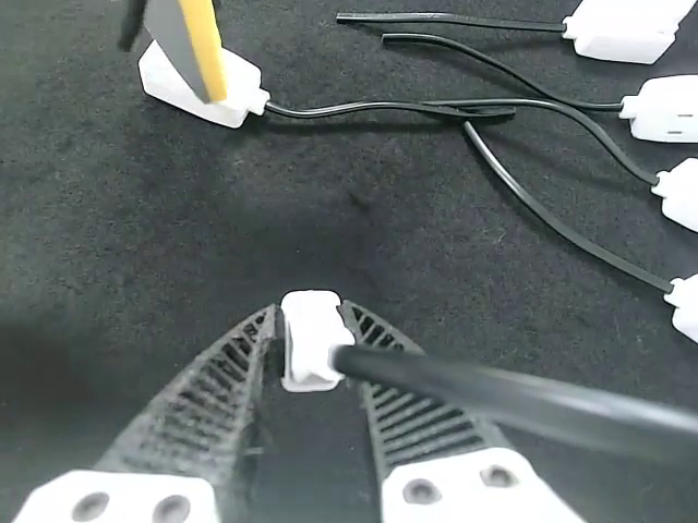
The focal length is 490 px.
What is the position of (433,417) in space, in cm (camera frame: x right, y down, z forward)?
(1.6, 3.0, 9.0)

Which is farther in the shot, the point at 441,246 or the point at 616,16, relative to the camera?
the point at 616,16

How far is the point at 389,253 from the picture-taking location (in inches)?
8.58

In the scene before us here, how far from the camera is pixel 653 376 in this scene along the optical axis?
0.209 m

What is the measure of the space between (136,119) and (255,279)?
0.318 feet

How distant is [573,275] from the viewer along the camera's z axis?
22.4 centimetres

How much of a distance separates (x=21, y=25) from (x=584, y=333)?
30.3 centimetres

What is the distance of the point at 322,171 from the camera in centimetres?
23.1

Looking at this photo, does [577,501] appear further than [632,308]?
No

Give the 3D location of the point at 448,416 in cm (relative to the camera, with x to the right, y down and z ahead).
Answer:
(1.9, 2.9, 9.0)

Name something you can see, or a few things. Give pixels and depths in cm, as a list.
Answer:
- black table [359, 219]: 22.3 cm
- small white plug [309, 347]: 11.8 cm

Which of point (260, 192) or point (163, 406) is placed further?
point (260, 192)

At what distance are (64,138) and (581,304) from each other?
9.49 inches

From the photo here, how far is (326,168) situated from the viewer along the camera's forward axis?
23.2 centimetres

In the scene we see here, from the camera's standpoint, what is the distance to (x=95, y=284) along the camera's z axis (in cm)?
20.0

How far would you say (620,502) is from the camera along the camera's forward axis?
0.188 meters

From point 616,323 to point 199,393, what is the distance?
0.190 m

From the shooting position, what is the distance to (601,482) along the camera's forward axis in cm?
19.1
